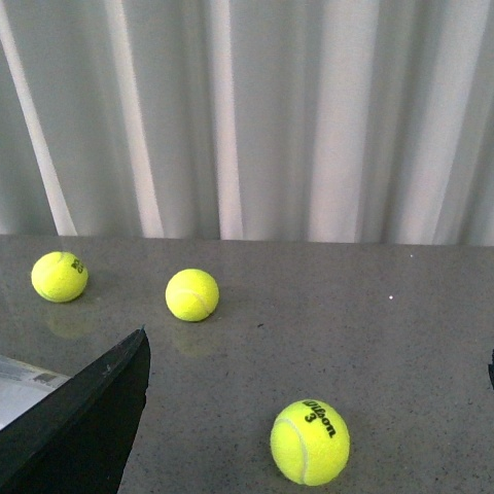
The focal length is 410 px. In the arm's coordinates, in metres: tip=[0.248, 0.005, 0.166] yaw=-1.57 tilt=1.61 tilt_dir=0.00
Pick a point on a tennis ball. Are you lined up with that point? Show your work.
Tennis ball: pixel (311, 442)
Where the gripper would land if it went straight down: below the picture
Error right in the picture ≈ 0.012 m
Error up in the picture ≈ 0.139 m
Picture right, in the arm's axes = (cos(yaw), sin(yaw)) = (cos(-1.57), sin(-1.57)) = (0.001, -1.000)
Picture up, in the arm's axes = (-sin(yaw), cos(yaw)) = (1.000, 0.001)
Move = error right × picture right + error up × picture up = 0.012 × (0.001, -1.000) + 0.139 × (1.000, 0.001) = (0.139, -0.012) m
Goal = tip + move = (0.248, 0.005) + (0.139, -0.012) = (0.387, -0.007) m
Length of the move = √(0.139² + (-0.012)²) = 0.140 m
Lined up (within 0.02 m)? 0.140 ≥ 0.02, so no
